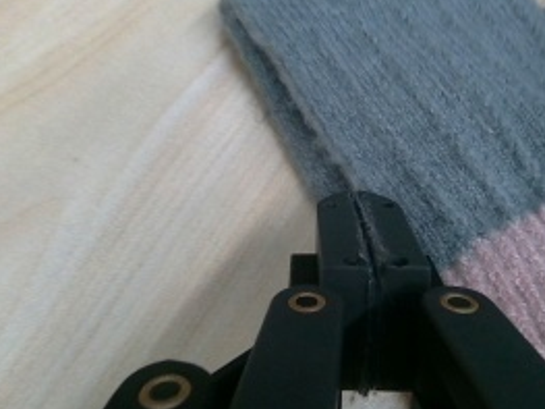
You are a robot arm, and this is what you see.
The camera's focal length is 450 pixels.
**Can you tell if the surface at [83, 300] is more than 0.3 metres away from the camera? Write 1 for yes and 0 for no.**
0

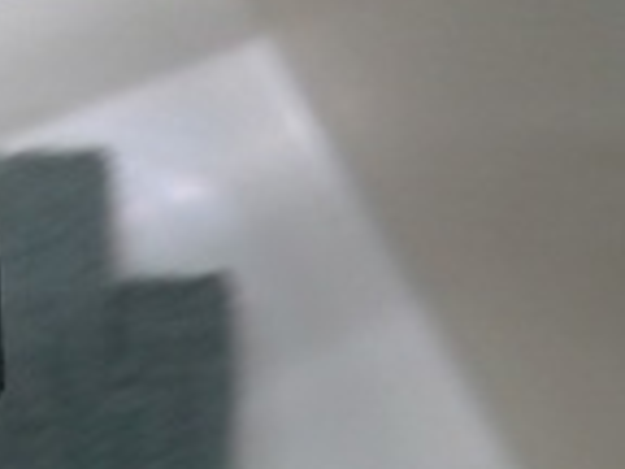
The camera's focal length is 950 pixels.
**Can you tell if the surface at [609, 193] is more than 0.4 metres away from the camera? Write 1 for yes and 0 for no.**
0

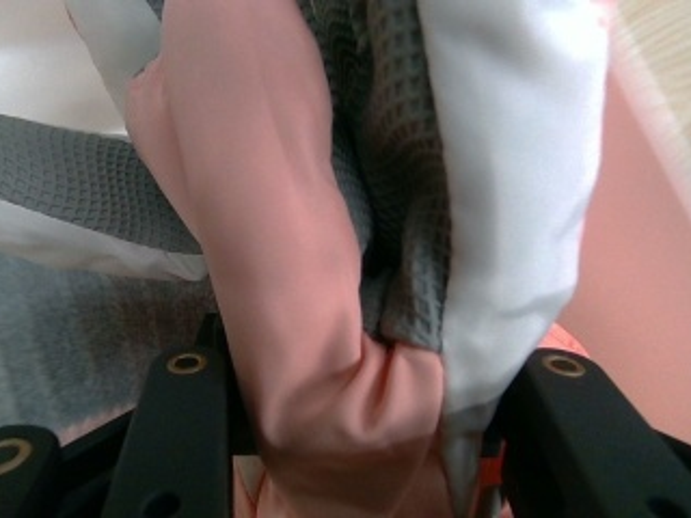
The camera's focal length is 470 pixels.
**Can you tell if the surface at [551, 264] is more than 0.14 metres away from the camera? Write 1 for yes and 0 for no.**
0

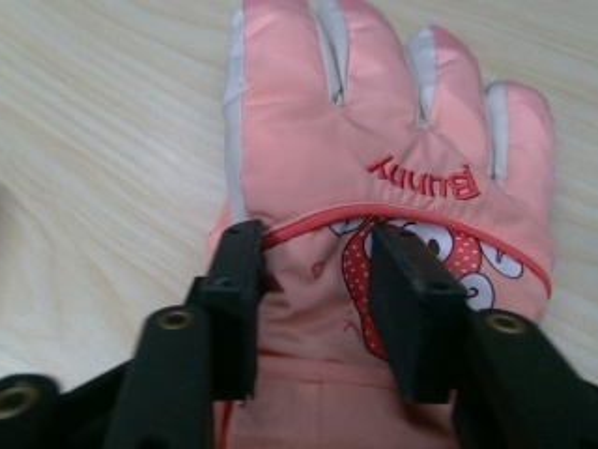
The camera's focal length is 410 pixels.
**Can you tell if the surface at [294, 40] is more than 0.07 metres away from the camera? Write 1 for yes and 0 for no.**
1

